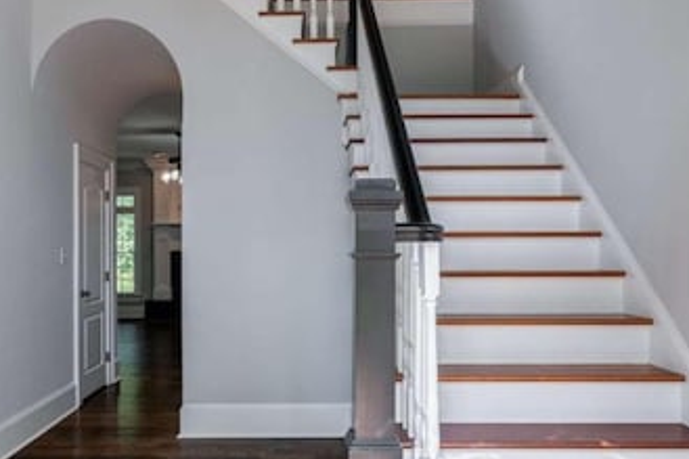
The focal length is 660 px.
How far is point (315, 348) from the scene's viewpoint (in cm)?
414

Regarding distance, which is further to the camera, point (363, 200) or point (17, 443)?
point (17, 443)

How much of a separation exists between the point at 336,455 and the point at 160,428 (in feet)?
4.14

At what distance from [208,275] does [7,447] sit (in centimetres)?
150

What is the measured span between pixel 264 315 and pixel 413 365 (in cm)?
216

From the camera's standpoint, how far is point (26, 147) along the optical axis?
12.5 feet

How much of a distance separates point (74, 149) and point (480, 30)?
3178 millimetres

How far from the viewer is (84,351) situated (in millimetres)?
4843

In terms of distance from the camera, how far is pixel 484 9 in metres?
5.08

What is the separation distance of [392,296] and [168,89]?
13.8ft

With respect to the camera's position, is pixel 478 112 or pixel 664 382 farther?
pixel 478 112

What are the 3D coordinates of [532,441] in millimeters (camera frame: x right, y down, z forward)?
(611, 701, 2261)

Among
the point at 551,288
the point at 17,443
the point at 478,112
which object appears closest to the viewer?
the point at 551,288

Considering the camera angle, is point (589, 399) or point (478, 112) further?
point (478, 112)

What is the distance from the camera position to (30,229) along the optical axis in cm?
388

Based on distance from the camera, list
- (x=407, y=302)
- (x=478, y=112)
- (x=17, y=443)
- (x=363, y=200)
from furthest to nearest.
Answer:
(x=478, y=112), (x=17, y=443), (x=407, y=302), (x=363, y=200)

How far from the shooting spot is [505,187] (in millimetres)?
3634

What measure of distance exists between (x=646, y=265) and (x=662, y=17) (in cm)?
97

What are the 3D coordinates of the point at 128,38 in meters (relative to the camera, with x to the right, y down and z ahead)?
(-1.46, -1.28, 4.32)

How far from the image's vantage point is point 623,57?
3.03 metres

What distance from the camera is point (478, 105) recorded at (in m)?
4.36

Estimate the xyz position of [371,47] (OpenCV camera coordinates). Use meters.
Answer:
(0.11, -0.85, 3.14)

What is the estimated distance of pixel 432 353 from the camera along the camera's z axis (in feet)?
6.26
